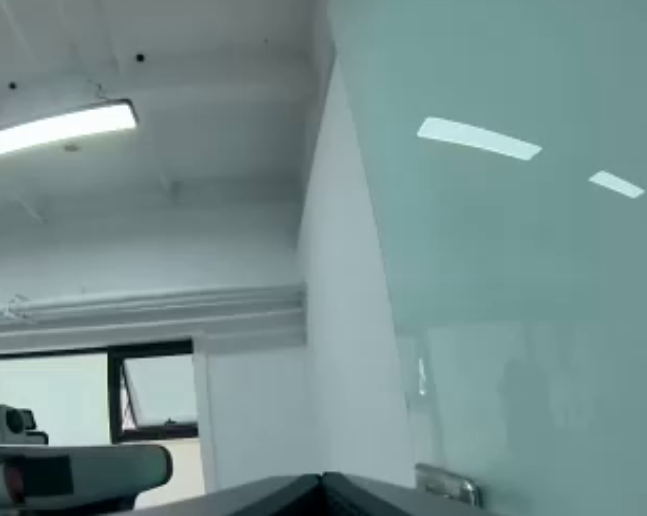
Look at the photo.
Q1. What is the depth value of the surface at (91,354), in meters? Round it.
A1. About 2.39 m

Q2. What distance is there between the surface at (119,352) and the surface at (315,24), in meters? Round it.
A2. About 2.94 m

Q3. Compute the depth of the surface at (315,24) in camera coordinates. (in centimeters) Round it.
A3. About 183 cm

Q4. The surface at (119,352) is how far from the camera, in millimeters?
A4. About 2442 mm

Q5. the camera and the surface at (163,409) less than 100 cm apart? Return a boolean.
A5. False

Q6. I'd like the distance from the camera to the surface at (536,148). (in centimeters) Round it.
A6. About 28 cm

